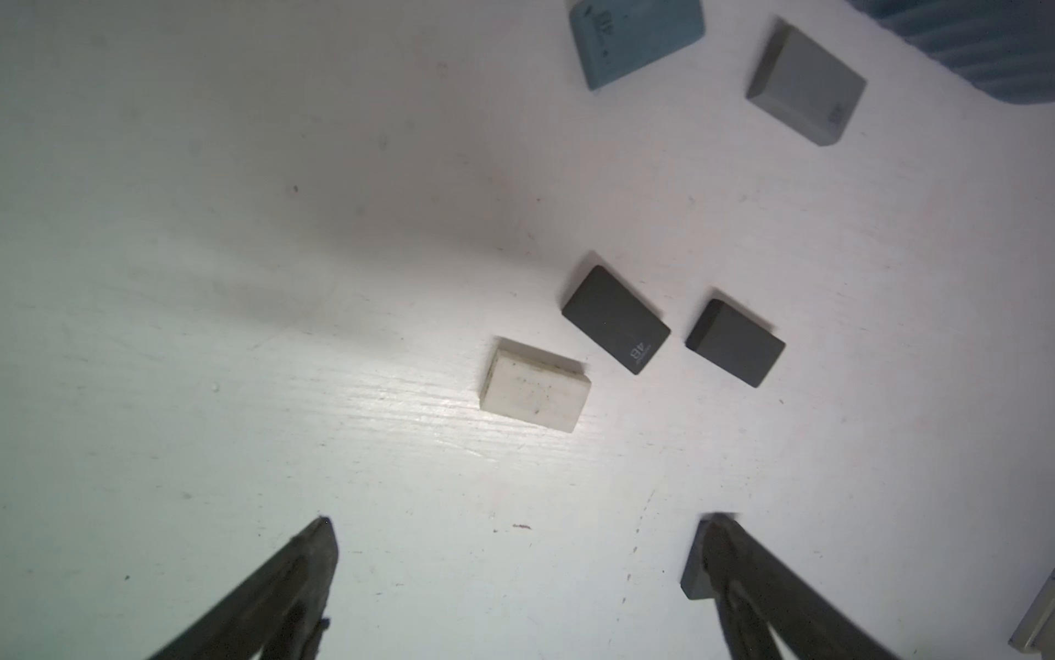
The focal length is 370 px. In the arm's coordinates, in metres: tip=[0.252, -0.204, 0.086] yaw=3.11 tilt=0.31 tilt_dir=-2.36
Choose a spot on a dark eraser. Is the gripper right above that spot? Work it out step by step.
Dark eraser: pixel (606, 312)
Where the gripper would land: (489, 412)
Offset right in the image ≈ 0.051 m
Offset up in the image ≈ 0.039 m
Image right, in the arm's axes = (cos(yaw), sin(yaw)) = (cos(3.11), sin(3.11)) = (-1.000, 0.032)
Image up, in the arm's axes = (-sin(yaw), cos(yaw)) = (-0.032, -1.000)
Move = offset right × image right + offset up × image up = 0.051 × (-1.000, 0.032) + 0.039 × (-0.032, -1.000) = (-0.052, -0.037) m
Goal = tip + move = (0.252, -0.204) + (-0.052, -0.037) = (0.200, -0.241) m
Length of the move = √((-0.052)² + (-0.037)²) = 0.064 m
Lined up (within 0.02 m)? 0.064 ≥ 0.02, so no
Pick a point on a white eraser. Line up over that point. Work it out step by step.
White eraser: pixel (536, 392)
Where the gripper would land: (489, 412)
Offset right in the image ≈ 0.020 m
Offset up in the image ≈ 0.007 m
Image right, in the arm's axes = (cos(yaw), sin(yaw)) = (cos(3.11), sin(3.11)) = (-1.000, 0.032)
Image up, in the arm's axes = (-sin(yaw), cos(yaw)) = (-0.032, -1.000)
Move = offset right × image right + offset up × image up = 0.020 × (-1.000, 0.032) + 0.007 × (-0.032, -1.000) = (-0.020, -0.006) m
Goal = tip + move = (0.252, -0.204) + (-0.020, -0.006) = (0.232, -0.210) m
Length of the move = √((-0.020)² + (-0.006)²) = 0.021 m
Lined up already (within 0.02 m)? 0.021 ≥ 0.02, so no
